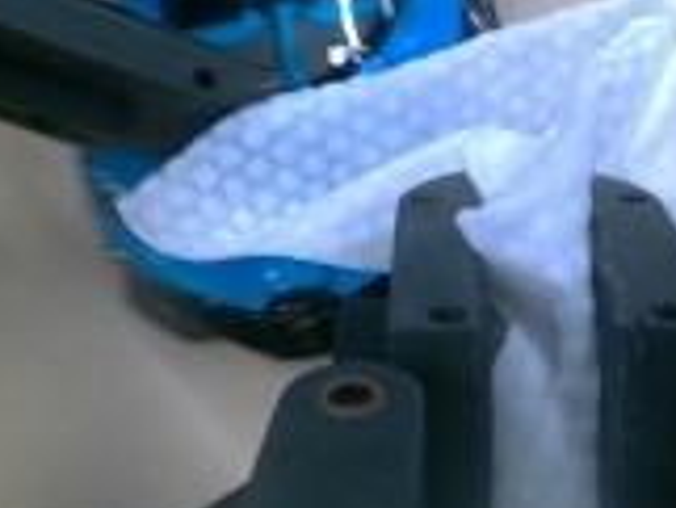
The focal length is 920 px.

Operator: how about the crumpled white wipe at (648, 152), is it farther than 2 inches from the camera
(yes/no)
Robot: Yes.
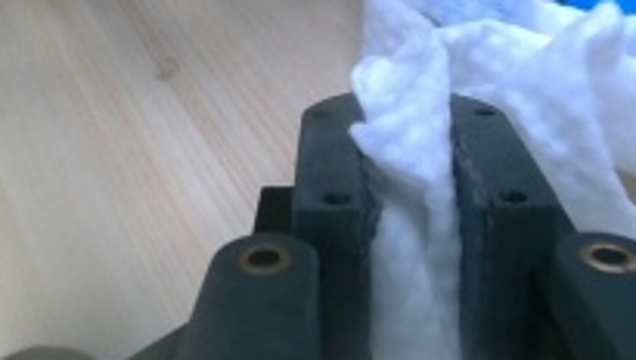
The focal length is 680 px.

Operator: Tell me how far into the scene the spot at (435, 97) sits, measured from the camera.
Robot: 3.4 inches.
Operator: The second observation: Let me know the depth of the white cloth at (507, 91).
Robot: 3.6 inches.
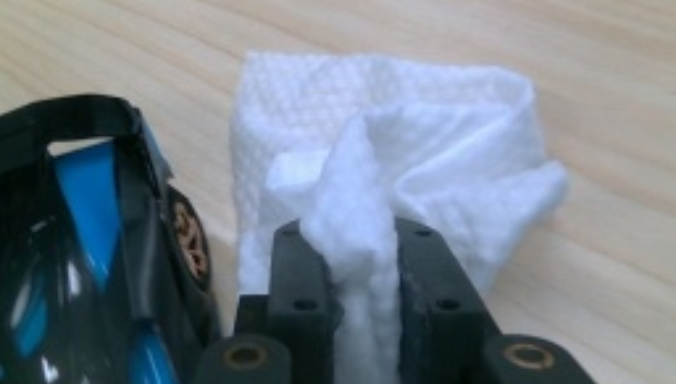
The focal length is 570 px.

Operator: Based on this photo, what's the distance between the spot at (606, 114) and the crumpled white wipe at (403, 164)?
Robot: 2.2 inches.
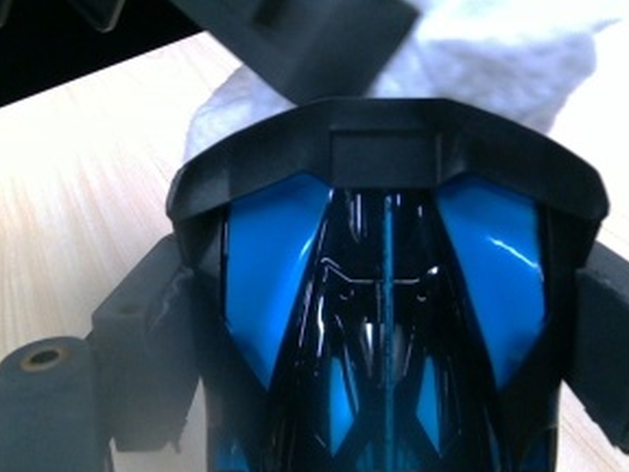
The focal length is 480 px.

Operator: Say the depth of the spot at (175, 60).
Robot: 17.5 inches.
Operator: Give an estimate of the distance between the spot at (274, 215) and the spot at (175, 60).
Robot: 16.7 inches.
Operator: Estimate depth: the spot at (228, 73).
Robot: 16.2 inches.
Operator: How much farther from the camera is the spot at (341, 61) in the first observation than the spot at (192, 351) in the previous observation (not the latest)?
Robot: 1.5 inches.
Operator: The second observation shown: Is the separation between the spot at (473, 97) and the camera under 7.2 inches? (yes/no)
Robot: Yes.
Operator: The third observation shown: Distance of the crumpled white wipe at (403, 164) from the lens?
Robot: 3.9 inches.
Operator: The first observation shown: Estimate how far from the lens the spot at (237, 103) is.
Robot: 4.7 inches.
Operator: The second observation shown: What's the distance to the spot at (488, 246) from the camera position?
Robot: 2.7 inches.
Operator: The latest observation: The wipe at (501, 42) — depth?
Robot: 3.0 inches.
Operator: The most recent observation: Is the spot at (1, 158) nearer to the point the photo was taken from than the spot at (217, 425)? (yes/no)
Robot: No.
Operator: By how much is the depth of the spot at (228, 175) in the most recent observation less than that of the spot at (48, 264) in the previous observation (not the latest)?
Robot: 1.1 inches.
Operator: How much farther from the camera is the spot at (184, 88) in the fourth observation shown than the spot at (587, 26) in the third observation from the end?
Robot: 12.5 inches.
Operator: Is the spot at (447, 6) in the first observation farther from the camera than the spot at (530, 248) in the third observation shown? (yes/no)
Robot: Yes.
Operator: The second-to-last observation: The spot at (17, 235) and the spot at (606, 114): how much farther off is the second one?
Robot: 1.0 inches.
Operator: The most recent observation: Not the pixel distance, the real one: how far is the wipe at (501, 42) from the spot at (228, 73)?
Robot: 14.4 inches.
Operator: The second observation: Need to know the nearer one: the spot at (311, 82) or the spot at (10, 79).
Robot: The spot at (311, 82).
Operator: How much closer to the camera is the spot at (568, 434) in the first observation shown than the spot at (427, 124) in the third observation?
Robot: 0.9 inches.
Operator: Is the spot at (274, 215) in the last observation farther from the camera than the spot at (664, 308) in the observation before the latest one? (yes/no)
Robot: No.
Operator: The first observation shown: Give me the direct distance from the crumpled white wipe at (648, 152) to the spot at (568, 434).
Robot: 1.3 inches.
